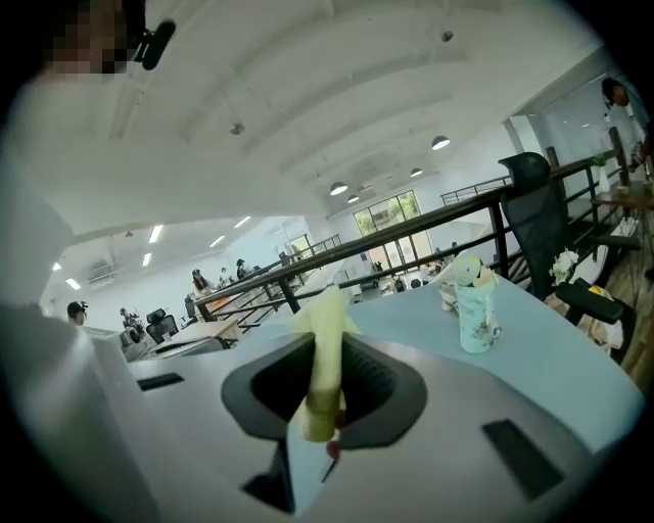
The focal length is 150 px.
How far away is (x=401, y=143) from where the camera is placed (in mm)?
4582

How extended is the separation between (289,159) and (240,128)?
2607mm

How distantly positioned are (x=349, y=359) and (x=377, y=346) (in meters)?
0.02

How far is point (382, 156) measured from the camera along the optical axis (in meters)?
5.10

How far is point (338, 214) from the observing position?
22.933 ft

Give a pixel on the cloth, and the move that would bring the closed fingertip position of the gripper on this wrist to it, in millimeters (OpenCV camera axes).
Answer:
(328,351), offset (8, 9, -18)

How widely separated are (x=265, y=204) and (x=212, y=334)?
10.592 ft

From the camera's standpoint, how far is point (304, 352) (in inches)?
3.21

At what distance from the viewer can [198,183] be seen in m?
1.99

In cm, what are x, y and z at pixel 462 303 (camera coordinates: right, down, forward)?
(25.5, 9.3, 22.6)

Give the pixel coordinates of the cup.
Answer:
(478, 305)

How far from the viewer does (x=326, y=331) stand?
9.5 centimetres

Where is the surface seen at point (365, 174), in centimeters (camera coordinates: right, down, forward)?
(157.4, -332.7, 577.4)

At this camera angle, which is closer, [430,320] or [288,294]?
[430,320]

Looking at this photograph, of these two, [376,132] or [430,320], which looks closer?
[430,320]

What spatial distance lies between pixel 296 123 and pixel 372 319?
3949mm

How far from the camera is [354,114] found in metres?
2.96

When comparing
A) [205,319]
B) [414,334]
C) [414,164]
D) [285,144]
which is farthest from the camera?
[414,164]

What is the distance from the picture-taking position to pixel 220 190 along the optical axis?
2.40 m
